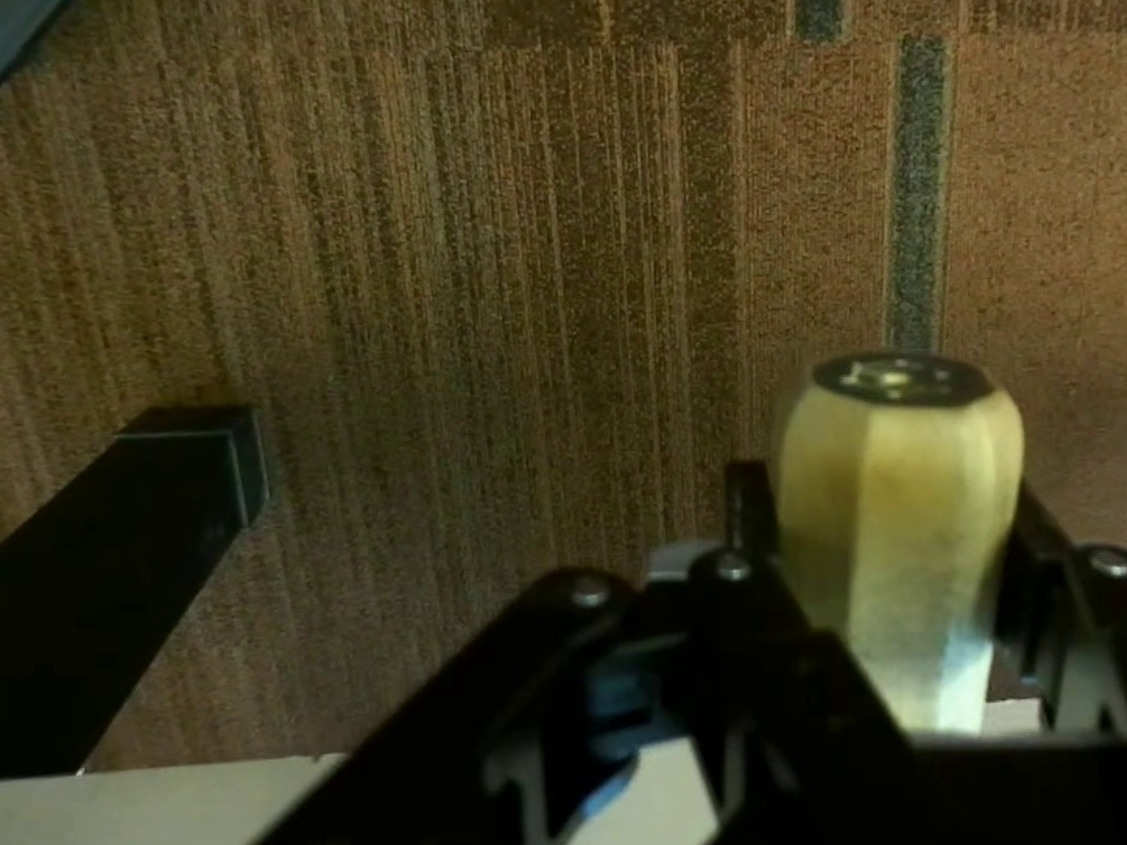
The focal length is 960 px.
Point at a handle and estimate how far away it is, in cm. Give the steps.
Position in the image: (907, 505)
Opposite edges: (776, 518), (1001, 555)
Apparent size = √((1001 - 776)² + (555 - 518)²) = 228 px
Actual size ≈ 3.2 cm
Distance = focal length × actual size / apparent size = 960 × 3.2 / 228 = 13.5 cm
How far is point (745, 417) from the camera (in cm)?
104.5
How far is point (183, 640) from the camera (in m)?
1.063
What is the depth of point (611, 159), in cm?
92.9
